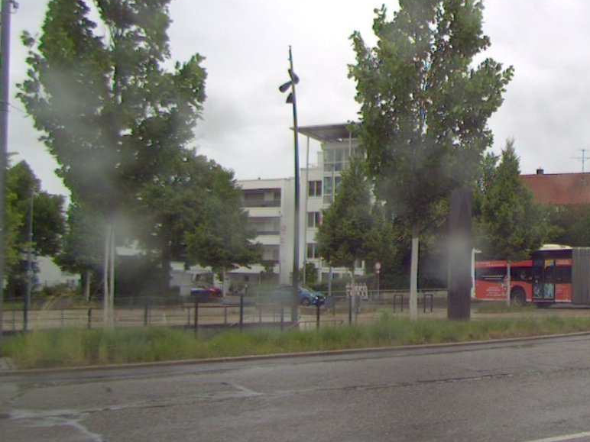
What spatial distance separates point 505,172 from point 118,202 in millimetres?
23904

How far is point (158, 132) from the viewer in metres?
13.2

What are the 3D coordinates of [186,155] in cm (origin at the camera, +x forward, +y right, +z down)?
(6888, -911, -543)

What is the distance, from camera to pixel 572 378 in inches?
351

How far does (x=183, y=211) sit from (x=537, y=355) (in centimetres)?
5497

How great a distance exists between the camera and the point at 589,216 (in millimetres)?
50692

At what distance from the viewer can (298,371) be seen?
9827 mm

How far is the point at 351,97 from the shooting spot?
15.8 meters

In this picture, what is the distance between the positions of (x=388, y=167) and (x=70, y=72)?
22.5 feet

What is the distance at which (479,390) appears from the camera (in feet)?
26.8

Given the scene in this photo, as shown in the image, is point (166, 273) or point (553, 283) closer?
point (553, 283)

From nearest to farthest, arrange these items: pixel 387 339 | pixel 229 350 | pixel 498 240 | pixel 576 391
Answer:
pixel 576 391 → pixel 229 350 → pixel 387 339 → pixel 498 240

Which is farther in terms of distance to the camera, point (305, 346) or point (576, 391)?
point (305, 346)

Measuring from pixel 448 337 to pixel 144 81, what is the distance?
6.86 meters

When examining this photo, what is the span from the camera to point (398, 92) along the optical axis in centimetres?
1586

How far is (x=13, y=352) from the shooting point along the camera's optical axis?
11577 mm

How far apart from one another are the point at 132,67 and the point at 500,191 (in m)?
23.4

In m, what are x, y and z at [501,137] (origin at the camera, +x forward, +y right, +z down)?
(34.17, 9.61, -3.80)

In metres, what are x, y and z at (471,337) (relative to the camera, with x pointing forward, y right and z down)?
(13.81, 3.32, 2.12)

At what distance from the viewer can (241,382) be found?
918 centimetres

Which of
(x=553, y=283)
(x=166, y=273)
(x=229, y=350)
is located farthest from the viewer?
(x=166, y=273)

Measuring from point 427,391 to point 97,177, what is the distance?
7109 mm

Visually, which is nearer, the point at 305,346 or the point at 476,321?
the point at 305,346
